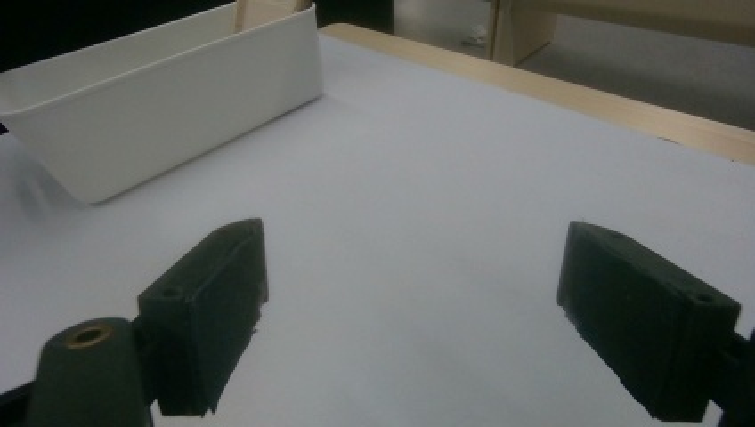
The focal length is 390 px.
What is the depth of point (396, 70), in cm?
47.0
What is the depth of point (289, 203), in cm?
31.3
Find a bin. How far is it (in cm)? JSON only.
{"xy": [177, 98], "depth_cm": 32.7}
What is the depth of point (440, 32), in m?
2.26
